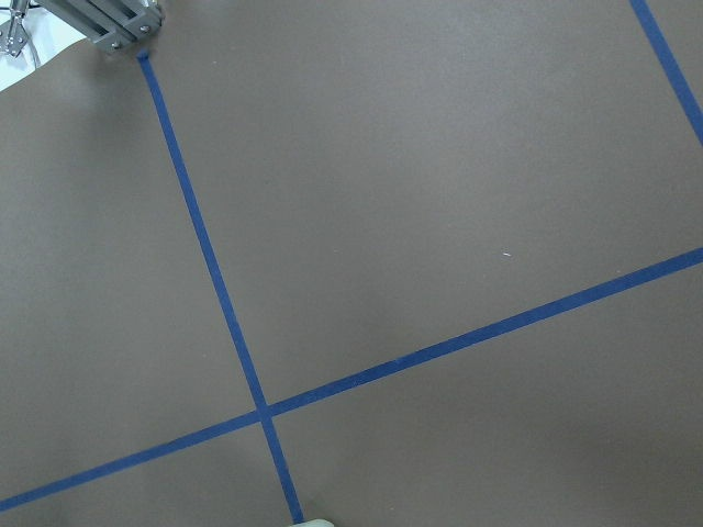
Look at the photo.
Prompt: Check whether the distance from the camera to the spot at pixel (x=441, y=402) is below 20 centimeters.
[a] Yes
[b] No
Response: b

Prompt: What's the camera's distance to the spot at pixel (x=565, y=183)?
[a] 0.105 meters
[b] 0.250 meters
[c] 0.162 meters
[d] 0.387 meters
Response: d

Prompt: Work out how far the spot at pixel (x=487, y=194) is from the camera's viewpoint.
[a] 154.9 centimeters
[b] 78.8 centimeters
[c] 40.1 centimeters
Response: c

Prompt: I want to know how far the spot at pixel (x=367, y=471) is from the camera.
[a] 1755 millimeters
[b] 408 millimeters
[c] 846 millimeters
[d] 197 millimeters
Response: b

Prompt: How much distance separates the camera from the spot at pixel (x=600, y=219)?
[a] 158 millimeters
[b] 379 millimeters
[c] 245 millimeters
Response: b

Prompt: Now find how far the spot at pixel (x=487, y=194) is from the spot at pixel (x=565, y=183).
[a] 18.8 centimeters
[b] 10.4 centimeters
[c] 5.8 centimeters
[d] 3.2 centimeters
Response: c

